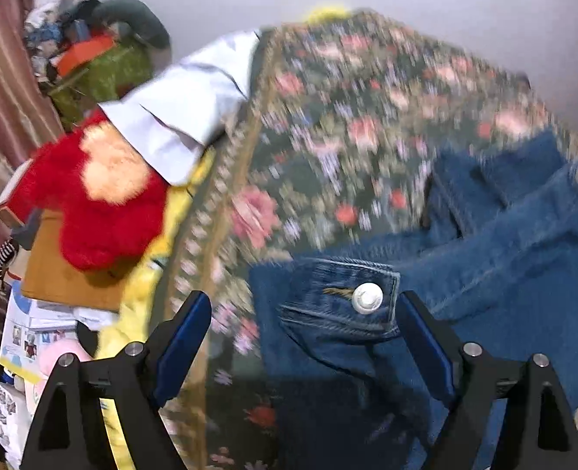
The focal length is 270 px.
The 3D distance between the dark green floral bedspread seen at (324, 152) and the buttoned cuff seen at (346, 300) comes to 18.2 cm.
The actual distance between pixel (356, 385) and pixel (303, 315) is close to 6.0 cm.
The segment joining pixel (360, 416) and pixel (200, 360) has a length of 11.4 cm.
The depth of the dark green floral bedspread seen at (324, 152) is 28.8 cm.
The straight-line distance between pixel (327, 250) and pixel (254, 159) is 13.9 cm.
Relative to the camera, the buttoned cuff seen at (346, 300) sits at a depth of 16.5 cm.
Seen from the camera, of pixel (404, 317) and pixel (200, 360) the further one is pixel (200, 360).
